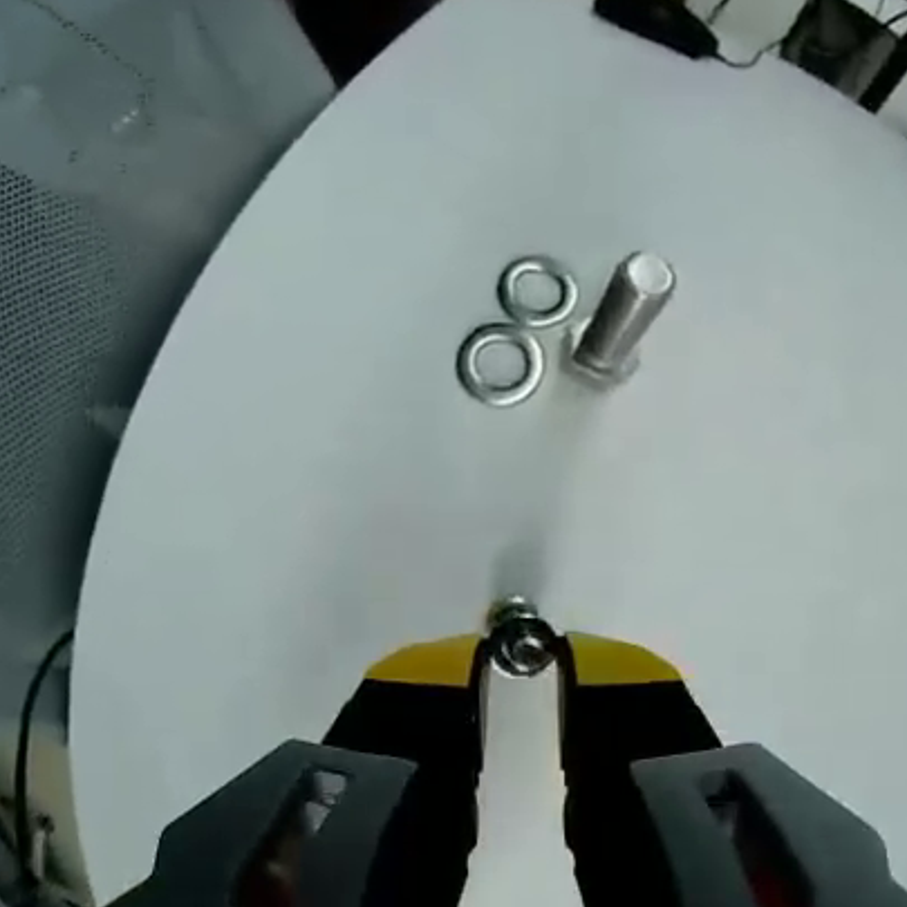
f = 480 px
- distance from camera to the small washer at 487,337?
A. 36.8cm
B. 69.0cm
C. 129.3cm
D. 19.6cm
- D
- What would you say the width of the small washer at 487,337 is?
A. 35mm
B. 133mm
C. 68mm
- A
